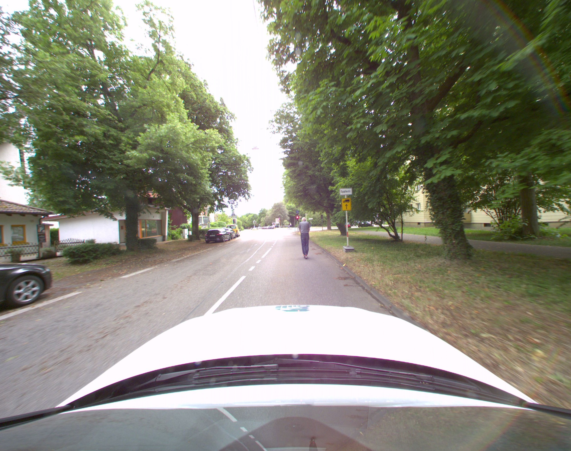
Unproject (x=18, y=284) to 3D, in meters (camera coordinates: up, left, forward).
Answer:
(-1.25, 5.65, 4.46)

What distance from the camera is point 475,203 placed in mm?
16018

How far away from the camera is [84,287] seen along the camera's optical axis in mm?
5727

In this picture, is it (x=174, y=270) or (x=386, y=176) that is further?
(x=386, y=176)

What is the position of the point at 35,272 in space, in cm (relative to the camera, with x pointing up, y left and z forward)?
(-109, 585, 492)

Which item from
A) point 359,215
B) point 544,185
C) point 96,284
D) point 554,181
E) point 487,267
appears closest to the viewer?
point 554,181

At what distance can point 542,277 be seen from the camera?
425cm

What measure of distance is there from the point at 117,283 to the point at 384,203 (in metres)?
14.8

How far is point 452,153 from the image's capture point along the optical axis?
4.47 m

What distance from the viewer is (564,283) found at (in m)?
3.87

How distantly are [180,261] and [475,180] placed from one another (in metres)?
11.2

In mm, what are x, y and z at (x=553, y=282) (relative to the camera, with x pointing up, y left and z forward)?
(-1068, -4927, 3992)

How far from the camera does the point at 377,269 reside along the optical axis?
595 cm

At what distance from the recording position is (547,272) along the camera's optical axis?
4684 millimetres

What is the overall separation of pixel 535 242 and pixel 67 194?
20435mm

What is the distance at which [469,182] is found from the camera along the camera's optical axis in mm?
5826

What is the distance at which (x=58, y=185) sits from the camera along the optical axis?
379 inches

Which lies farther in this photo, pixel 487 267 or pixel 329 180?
pixel 329 180

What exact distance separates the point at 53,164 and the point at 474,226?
29.6 metres

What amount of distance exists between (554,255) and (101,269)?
52.4ft

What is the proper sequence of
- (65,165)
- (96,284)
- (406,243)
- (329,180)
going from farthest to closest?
(329,180)
(406,243)
(65,165)
(96,284)

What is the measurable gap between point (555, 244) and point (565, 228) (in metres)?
10.4
